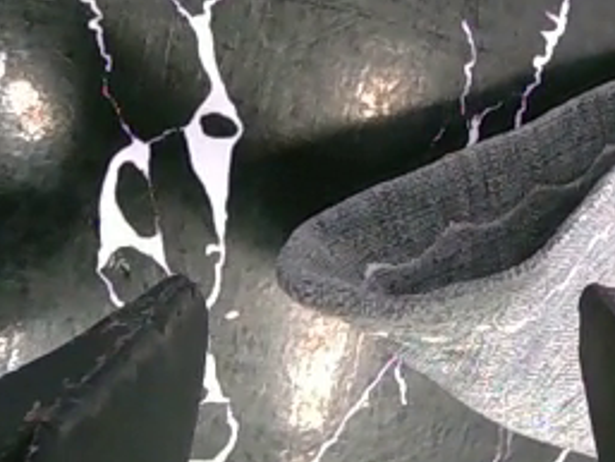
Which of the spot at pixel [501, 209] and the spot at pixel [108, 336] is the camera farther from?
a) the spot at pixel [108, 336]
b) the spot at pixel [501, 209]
b
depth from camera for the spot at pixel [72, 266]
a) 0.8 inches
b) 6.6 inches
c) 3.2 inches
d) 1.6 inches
b
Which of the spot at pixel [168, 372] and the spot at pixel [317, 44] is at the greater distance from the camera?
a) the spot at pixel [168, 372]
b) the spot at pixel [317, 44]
b
